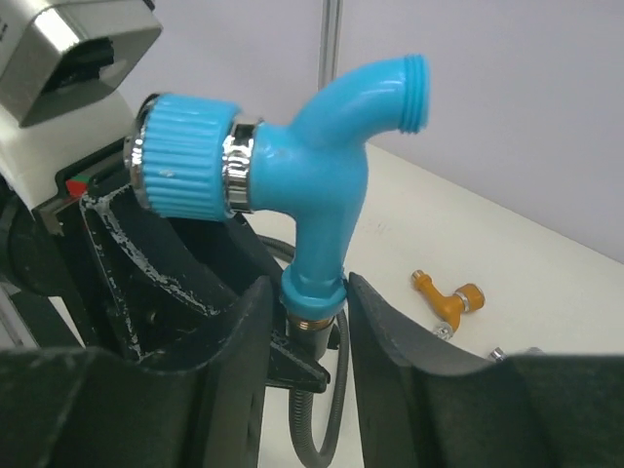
(1) Which half of the frame is the better place to drop a tool that must not touch the blue faucet, left or right?
Solution: right
(2) To put the blue faucet at the image centre by turning the camera, should the camera turn left or right?
Solution: left
